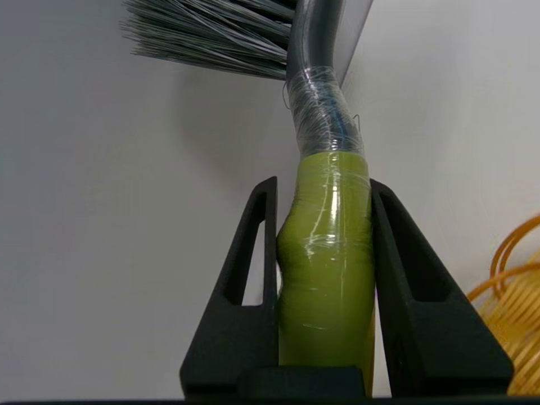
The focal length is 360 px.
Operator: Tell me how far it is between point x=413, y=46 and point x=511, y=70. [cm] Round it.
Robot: 7
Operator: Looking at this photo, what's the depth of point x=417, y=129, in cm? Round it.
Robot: 23
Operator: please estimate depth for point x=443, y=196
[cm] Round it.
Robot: 21
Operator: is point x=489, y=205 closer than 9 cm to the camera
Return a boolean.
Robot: False
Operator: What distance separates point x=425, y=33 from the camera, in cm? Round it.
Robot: 24
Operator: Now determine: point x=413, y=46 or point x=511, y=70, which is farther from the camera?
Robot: point x=413, y=46
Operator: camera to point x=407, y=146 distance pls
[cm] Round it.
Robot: 23
